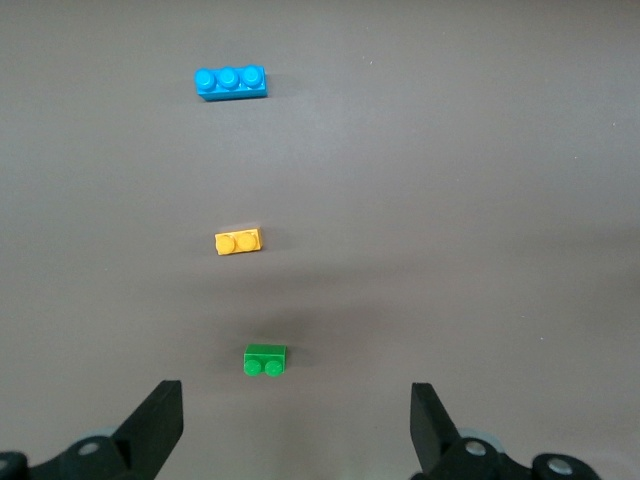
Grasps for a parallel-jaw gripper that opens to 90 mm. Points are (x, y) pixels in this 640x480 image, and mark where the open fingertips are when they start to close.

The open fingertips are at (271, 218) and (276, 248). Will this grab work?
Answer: No

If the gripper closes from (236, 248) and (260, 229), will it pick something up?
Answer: No

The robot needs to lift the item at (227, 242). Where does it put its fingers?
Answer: [[238, 223], [244, 255]]

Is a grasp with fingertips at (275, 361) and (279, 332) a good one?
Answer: No

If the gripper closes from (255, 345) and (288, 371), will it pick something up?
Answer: No

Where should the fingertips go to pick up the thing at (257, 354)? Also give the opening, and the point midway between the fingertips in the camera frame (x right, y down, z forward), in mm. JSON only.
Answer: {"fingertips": [[241, 357], [289, 357]], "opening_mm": 76, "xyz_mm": [-92, 181, 617]}

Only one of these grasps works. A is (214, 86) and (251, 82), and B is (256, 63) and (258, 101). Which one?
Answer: B

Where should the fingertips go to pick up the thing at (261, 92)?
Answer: [[231, 64], [235, 103]]

